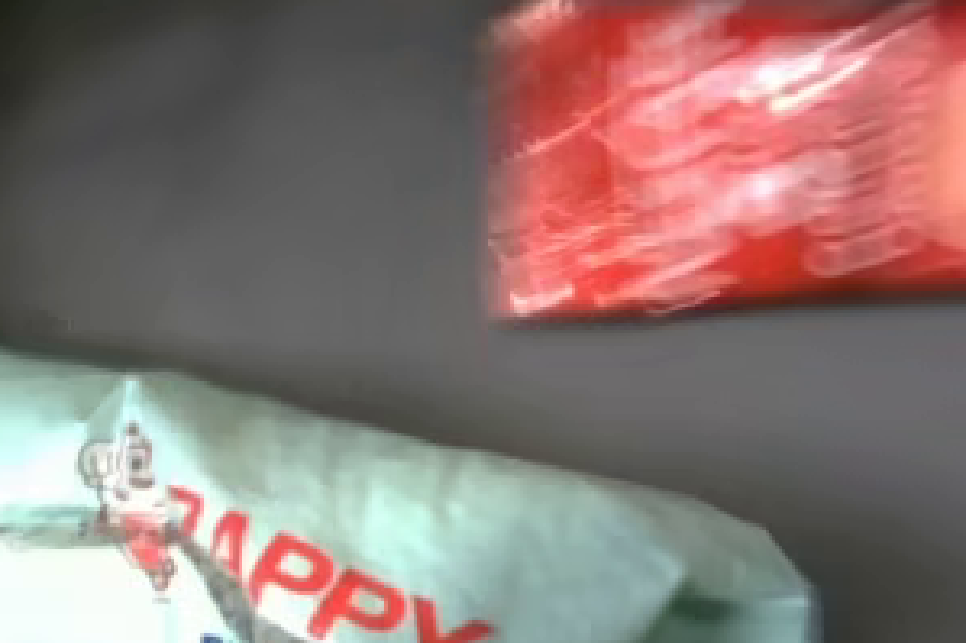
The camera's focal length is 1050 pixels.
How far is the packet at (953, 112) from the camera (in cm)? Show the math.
Real span ≈ 2.7 cm
Edge pixels: (949, 0), (961, 288)
Span in pixels = √((961 - 949)² + (288 - 0)²) = 288 px
Depth = focal length · real span / span in pixels = 1050 · 2.7 / 288 = 9.8 cm
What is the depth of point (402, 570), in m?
0.093
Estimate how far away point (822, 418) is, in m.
0.113
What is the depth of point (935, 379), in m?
0.109
